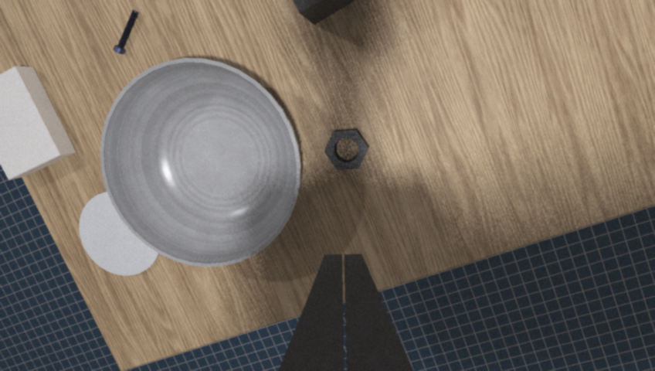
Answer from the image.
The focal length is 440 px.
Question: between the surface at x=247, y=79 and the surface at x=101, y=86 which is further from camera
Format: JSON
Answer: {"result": "surface at x=101, y=86"}

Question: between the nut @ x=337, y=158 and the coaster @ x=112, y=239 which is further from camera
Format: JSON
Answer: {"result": "coaster"}

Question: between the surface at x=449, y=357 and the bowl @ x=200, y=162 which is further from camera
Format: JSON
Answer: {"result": "surface at x=449, y=357"}

